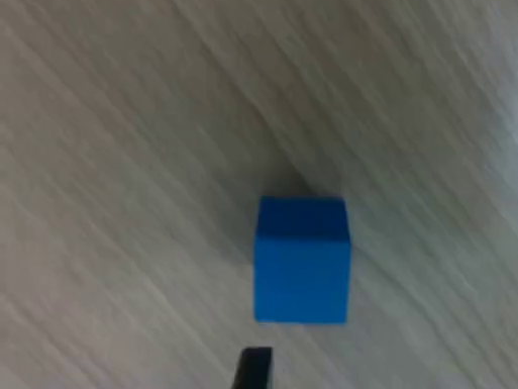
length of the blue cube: 3.5cm
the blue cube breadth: 2.5cm
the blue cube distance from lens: 15.9cm
